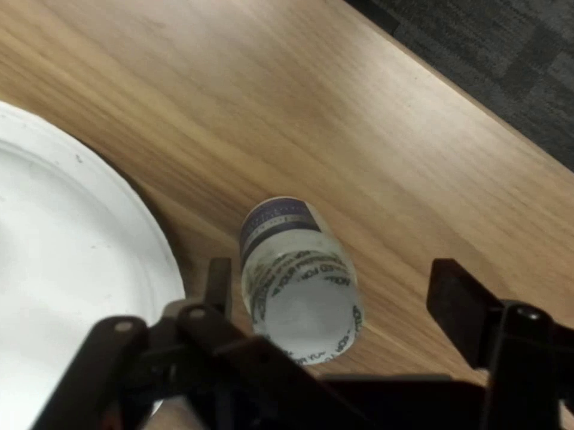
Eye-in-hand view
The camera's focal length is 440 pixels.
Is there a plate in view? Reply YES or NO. YES
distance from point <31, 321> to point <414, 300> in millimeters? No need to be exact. Roughly 214 millimeters.
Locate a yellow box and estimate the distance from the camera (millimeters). I don't see any yellow box in this image.
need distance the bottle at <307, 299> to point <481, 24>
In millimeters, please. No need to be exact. It's about 1410 millimeters.
